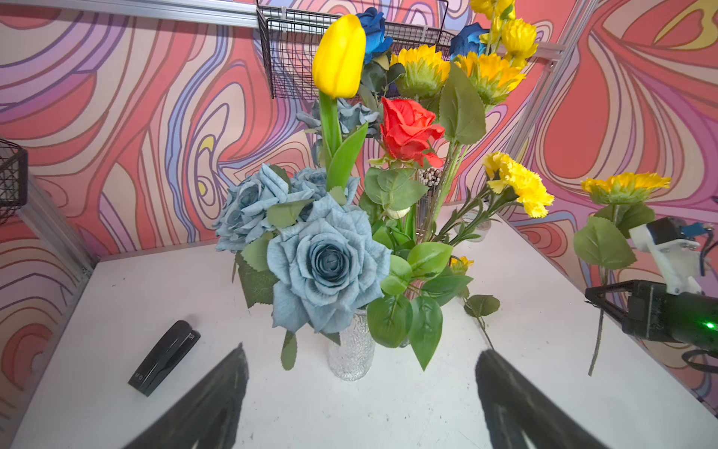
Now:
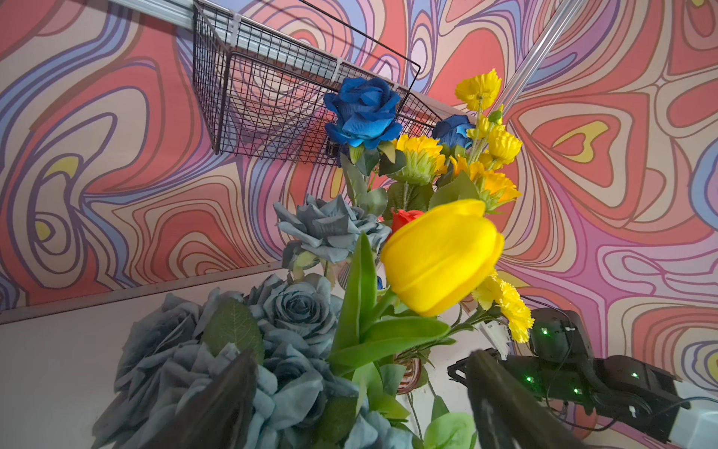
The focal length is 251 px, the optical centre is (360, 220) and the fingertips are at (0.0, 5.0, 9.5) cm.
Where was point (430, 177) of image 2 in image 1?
[436, 83]
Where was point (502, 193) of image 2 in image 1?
[501, 76]
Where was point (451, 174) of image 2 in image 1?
[451, 74]
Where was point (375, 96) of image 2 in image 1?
[366, 20]
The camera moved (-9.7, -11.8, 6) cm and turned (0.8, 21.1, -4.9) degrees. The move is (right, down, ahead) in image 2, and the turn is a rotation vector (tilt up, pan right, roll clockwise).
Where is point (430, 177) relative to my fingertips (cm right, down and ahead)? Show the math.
Match in image 1: (436, 83)
Lens distortion: small, but non-square pixels can throw off triangulation
Depth by eye ≈ 30.3 cm
Right of the camera ≈ 8.5 cm
Down from the camera ≈ -4.9 cm
Offset = (right, down, depth) - fingertips = (8.5, -4.9, 30.3) - (0.0, 5.0, 9.5) = (8.5, -9.9, 20.8) cm
Is that point where the fingertips would close? no
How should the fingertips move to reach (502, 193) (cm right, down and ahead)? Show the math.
Match in image 1: (501, 76)
Lens distortion: small
With the camera's turn undone = (501, 76) rotated by (-0.8, -21.1, 4.9) degrees = (405, 106)
Parallax in x = 405 - 502 = -97 px
Pixels from centre = 405 - 360 = 45 px
Depth = (focal length × move right - pixels from centre × move ahead) / parallax = (251 × (-9.7) - 45 × 6) / (-97) = (-2434.7 - 270) / (-97) = -2704.7 / (-97) = 27.9 cm
Right of the camera ≈ 15.8 cm
Down from the camera ≈ -2.8 cm
Offset = (right, down, depth) - fingertips = (15.8, -2.8, 27.9) - (0.0, 5.0, 9.5) = (15.8, -7.8, 18.4) cm
Is that point where the fingertips would close? no
